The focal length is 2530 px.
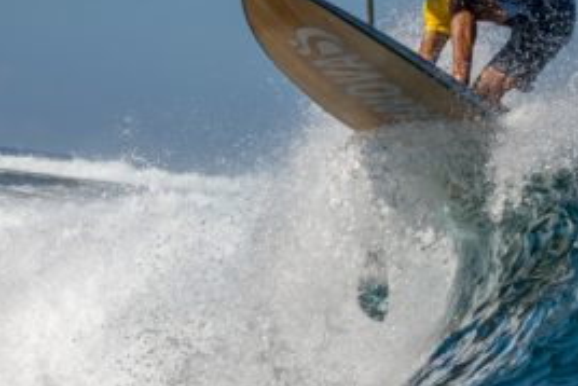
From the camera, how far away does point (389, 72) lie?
1783 centimetres

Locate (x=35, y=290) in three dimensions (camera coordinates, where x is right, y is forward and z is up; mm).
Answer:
(-2591, 26043, -994)

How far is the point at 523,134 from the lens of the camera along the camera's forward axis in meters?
19.2

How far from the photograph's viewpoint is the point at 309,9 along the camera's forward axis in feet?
57.9

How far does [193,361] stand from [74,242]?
1100 centimetres

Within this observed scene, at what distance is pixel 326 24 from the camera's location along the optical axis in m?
17.7

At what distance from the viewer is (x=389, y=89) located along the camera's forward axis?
1821 cm

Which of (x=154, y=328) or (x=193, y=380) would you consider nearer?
(x=193, y=380)

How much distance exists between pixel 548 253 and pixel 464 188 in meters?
1.71

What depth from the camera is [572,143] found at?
757 inches

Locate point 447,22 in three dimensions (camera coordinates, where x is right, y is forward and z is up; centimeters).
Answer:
(121, 1927, 130)

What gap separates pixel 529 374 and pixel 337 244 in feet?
17.4

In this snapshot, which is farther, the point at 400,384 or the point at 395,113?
the point at 395,113

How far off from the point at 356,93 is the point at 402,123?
49 cm

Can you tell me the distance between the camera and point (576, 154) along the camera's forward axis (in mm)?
19018

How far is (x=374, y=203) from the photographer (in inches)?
751

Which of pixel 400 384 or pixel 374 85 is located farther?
pixel 374 85

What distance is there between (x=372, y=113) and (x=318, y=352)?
2.45 m

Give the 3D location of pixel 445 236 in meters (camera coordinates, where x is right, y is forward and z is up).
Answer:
(1.15, 18.53, -0.32)

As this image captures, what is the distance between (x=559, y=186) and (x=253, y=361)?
2.83 m

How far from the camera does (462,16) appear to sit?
1884 cm
